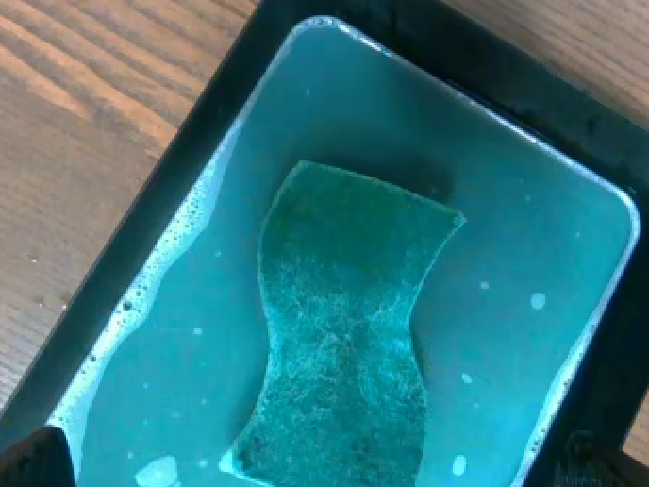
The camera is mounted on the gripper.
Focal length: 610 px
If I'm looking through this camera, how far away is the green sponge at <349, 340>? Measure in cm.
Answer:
21.1
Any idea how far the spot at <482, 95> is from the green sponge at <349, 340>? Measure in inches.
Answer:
4.6
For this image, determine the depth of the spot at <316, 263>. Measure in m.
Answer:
0.214
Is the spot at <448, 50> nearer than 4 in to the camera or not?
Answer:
Nope
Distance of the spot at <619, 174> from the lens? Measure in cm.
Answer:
25.4
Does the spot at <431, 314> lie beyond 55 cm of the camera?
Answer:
Nope
